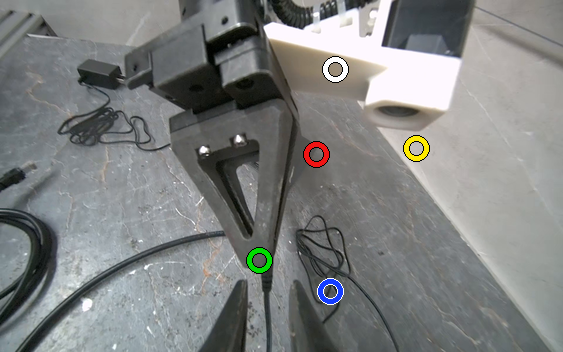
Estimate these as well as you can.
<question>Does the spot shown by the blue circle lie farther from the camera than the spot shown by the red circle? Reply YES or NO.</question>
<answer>NO</answer>
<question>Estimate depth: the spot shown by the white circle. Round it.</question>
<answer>9 cm</answer>
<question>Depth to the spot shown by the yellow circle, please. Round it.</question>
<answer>42 cm</answer>
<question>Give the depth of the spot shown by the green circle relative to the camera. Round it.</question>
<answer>11 cm</answer>
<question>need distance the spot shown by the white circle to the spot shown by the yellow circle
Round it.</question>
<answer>44 cm</answer>
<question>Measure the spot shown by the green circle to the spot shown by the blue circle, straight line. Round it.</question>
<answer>16 cm</answer>
